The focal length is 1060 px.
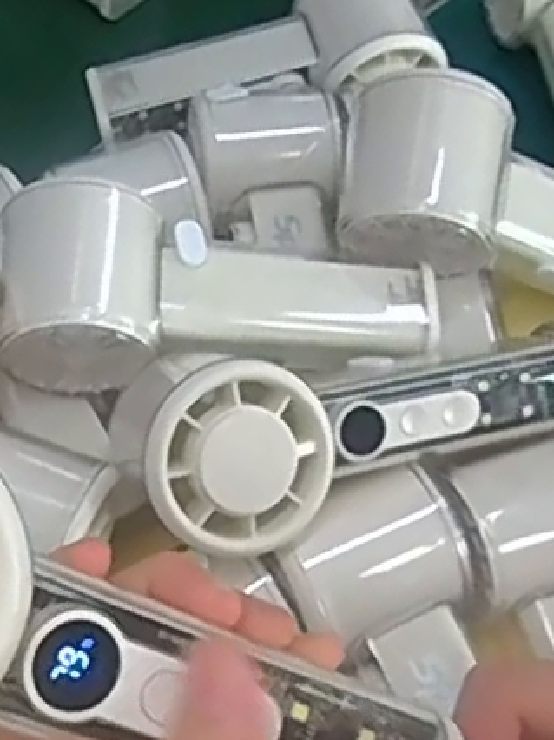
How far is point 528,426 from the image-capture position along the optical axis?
1.182 ft

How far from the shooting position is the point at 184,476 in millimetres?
304

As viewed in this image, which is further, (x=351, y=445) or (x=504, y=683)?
(x=351, y=445)

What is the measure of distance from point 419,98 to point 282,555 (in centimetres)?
16.5

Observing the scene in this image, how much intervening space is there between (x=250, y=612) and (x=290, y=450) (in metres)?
0.10

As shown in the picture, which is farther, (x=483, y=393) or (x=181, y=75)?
(x=181, y=75)

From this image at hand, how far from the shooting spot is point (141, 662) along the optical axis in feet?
0.61

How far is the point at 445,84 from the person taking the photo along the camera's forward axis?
1.229 ft

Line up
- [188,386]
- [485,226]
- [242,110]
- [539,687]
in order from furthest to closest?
[242,110]
[485,226]
[188,386]
[539,687]

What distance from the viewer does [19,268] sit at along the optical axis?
0.35 m

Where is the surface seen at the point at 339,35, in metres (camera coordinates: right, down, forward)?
(0.028, -0.151, 0.485)

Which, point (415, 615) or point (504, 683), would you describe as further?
point (415, 615)

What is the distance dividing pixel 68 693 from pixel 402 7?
37.7 cm

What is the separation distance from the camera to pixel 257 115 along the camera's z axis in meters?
0.43

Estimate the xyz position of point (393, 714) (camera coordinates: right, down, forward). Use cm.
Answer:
(2.4, 7.0, 21.7)

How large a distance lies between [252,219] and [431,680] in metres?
0.19

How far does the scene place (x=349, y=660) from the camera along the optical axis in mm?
340

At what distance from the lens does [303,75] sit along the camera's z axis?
47.2 cm

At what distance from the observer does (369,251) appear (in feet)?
1.31

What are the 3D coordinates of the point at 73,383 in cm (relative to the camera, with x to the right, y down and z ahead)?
(-7.2, 0.5, 37.1)

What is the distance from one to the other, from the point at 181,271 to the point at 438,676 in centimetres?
15.5

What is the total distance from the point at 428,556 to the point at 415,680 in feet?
0.12

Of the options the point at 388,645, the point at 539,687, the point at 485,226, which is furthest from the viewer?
the point at 485,226
